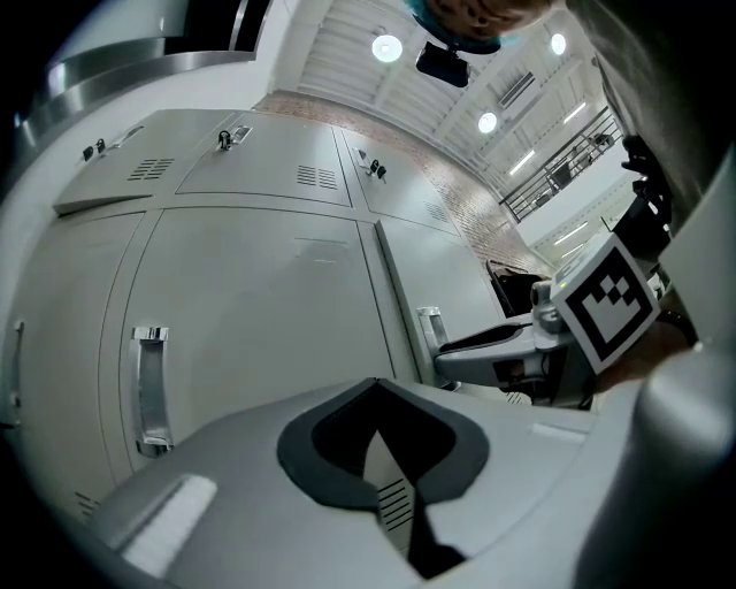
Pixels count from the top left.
Could you estimate how far the handle at (431, 328) is from the camera (inches)? Tell me briefly.
=> About 8.3 inches.
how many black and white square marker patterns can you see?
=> there's one black and white marker in view.
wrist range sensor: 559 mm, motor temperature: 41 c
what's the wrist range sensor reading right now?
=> 559 mm
How far back from the lens is pixel (344, 207) (inches)? Tell me briefly.
=> Depth: 9.8 inches.
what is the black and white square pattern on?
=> it's on a white block at the end of a grey arm-like piece on the right.
the depth at pixel (293, 283) (inches)? Tell me briefly.
=> Approximately 6.4 inches.
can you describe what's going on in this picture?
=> it's a fisheye view of grey metal cabinets with silver handles and keys in the upper doors, with gripper parts in front, part of a person at the top, and a brick wall and bright ceiling lights behind.
Could you estimate how far pixel (328, 313) is from the camera (inches)? Tell me briefly.
=> Looks like 6.5 inches.
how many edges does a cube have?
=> a cube has 12 edges.
